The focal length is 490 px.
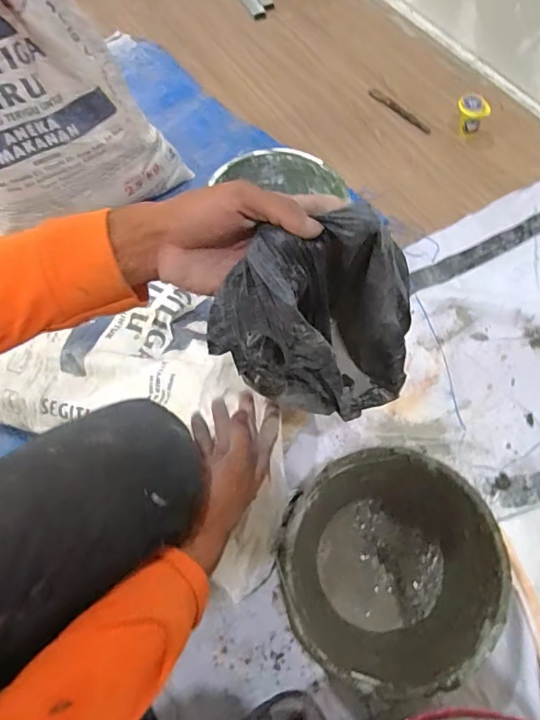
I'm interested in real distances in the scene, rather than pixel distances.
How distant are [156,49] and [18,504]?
1.367 meters

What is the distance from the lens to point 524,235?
0.980 m

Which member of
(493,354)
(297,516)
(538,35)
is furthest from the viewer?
(538,35)

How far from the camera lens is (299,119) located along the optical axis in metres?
1.232

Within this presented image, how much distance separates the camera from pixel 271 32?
137.3cm

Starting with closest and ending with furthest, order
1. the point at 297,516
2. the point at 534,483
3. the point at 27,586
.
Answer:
the point at 27,586, the point at 297,516, the point at 534,483

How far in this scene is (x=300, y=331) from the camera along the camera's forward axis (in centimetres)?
38.5

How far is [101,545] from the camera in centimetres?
41.6

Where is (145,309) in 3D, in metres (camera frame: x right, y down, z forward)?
(-0.180, -0.077, 0.733)

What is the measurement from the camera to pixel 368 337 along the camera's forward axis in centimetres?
48.8

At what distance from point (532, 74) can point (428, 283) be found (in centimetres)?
76.0

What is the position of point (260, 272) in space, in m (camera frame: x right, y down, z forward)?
(-0.006, -0.066, 0.360)

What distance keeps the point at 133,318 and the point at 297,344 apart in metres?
0.408

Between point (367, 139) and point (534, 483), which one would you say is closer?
point (534, 483)

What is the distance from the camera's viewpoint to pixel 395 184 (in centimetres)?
105.3

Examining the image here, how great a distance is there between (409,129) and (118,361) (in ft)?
3.044

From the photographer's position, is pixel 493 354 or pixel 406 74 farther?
pixel 406 74

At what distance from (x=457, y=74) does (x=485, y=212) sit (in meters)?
0.528

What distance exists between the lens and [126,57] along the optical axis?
1.322m

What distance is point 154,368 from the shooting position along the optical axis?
0.667 meters

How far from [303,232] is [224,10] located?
1533 mm

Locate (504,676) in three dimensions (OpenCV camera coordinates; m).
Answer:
(0.308, 0.407, 0.647)

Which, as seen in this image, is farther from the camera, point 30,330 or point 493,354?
point 493,354
